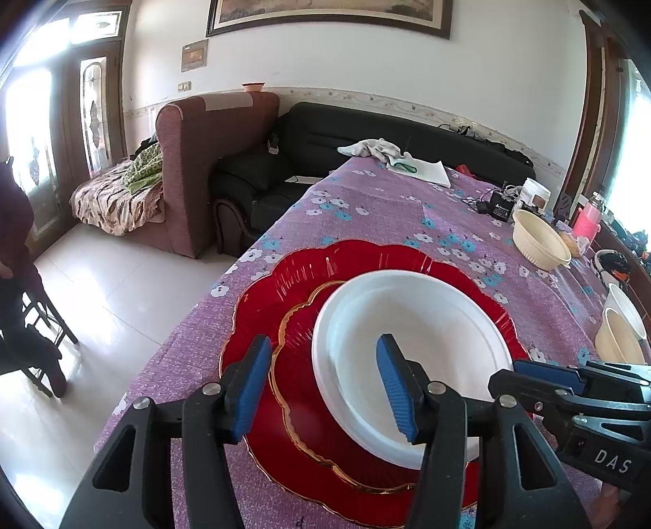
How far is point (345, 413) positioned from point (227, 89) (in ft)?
7.668

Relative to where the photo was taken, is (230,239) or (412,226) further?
(230,239)

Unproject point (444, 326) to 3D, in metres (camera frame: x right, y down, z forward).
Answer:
(0.082, 0.036, 0.154)

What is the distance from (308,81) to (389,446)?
202.3cm

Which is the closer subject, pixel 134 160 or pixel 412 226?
pixel 412 226

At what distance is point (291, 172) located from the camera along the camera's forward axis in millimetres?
1447

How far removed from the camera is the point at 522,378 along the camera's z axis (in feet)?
0.314

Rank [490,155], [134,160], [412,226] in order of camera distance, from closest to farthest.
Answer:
1. [412,226]
2. [490,155]
3. [134,160]

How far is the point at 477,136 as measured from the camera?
131.6 centimetres

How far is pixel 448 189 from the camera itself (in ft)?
1.796

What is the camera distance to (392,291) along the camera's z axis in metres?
0.157

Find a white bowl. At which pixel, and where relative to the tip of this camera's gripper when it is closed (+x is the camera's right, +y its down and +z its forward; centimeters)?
(411, 350), offset (5.6, 1.4, 1.8)

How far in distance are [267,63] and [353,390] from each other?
2156mm

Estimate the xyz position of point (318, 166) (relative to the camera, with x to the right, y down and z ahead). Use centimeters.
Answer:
(-3.5, -68.1, 147.7)

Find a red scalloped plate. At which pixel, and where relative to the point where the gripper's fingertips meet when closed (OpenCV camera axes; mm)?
[285, 293], offset (-26, -22, 39)

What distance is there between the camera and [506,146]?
1298 millimetres

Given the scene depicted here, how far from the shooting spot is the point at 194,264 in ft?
4.453

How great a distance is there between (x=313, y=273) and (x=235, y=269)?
0.091 metres

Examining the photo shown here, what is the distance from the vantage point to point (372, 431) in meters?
0.089
